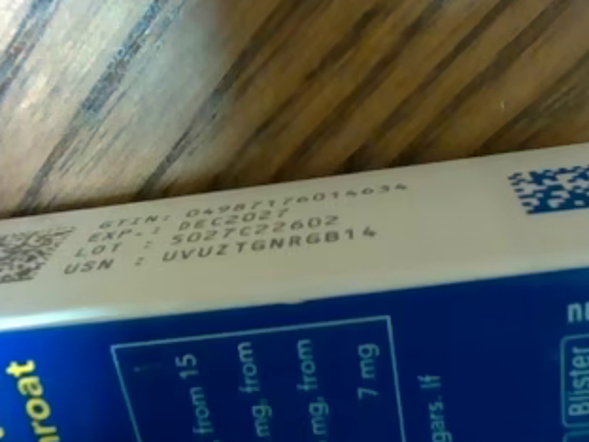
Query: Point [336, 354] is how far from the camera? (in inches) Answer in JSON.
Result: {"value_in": 2.1}
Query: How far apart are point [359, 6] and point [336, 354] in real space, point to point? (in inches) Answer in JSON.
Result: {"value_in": 1.5}
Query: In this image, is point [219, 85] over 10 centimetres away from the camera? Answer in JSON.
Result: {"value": false}
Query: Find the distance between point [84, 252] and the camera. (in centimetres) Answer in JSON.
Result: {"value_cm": 6.7}
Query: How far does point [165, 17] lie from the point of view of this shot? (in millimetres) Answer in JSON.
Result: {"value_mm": 68}
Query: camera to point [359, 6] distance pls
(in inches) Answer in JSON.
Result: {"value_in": 2.6}
